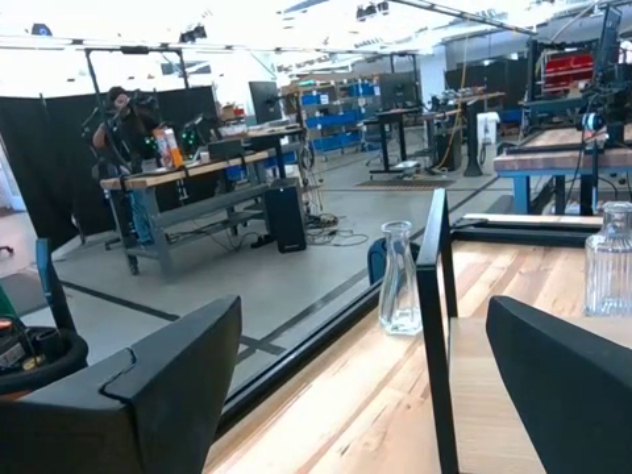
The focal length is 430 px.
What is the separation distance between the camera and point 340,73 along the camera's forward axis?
16.120ft

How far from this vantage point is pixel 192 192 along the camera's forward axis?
3.78 meters

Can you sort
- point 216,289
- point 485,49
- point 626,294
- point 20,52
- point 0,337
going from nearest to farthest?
point 626,294
point 0,337
point 216,289
point 20,52
point 485,49

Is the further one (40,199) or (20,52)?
(20,52)

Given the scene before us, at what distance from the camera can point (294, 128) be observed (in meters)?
4.06

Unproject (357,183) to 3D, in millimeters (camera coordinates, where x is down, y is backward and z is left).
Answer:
(-654, -5244, -515)

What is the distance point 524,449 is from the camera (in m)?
0.26

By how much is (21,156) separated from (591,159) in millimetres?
3684

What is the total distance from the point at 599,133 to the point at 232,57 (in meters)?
3.89

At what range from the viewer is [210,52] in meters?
4.46

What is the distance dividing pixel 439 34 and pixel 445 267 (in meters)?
4.92

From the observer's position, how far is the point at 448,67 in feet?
15.32

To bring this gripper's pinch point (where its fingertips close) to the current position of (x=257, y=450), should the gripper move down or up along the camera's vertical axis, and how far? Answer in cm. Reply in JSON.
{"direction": "down", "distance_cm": 16.1}

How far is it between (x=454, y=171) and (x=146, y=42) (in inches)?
138.75

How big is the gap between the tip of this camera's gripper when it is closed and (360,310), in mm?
465

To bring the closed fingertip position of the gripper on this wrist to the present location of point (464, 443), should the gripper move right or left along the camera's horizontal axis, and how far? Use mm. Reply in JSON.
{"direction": "right", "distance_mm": 83}

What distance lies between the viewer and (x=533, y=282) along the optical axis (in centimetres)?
58.2

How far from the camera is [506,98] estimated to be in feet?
14.32

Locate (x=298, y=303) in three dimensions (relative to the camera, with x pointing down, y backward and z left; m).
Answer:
(0.428, -2.754, 0.111)

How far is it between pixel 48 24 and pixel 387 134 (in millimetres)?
3568

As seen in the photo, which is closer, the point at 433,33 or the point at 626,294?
the point at 626,294

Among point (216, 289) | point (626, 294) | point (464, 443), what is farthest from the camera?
point (216, 289)

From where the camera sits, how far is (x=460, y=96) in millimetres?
4505

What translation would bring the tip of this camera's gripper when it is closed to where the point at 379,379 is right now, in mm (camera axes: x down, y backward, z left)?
(124, -318, -51)

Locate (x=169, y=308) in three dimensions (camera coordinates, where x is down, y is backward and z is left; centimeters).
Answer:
(49.6, -297.7, 101.0)

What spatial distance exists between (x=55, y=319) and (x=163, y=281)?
6.175ft

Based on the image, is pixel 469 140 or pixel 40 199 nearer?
pixel 40 199
